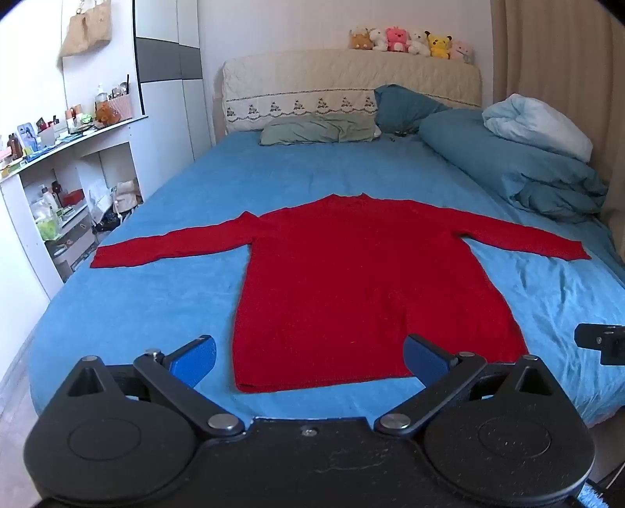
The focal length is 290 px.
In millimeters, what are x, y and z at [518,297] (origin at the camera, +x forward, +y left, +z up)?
(414, -355, -41)

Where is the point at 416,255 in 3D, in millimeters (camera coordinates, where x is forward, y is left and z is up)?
(520, -191, 34)

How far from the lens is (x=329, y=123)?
1367 millimetres

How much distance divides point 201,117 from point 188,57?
466 mm

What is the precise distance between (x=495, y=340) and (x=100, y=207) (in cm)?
145.2

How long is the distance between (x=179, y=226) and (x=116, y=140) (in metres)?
0.774

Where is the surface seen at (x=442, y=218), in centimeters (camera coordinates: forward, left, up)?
(64.1, -30.8, 13.3)

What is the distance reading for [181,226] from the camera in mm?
681

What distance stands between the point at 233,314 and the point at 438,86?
6.349 ft

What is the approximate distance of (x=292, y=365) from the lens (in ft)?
1.135

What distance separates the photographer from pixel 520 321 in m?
0.371

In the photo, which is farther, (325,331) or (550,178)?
(550,178)

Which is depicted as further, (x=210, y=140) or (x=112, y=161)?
(x=210, y=140)

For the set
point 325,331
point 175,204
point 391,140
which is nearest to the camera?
point 325,331

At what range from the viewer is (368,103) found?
1582mm

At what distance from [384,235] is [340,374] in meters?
0.339

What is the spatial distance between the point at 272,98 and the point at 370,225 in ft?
4.919

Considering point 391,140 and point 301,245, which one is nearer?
point 301,245

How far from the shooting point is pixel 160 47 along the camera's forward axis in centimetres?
103.6

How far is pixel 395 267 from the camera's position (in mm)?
494

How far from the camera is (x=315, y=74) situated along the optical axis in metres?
1.540

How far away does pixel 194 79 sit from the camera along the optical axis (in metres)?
1.512

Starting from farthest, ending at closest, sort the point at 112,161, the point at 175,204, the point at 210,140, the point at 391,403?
the point at 210,140 → the point at 112,161 → the point at 175,204 → the point at 391,403
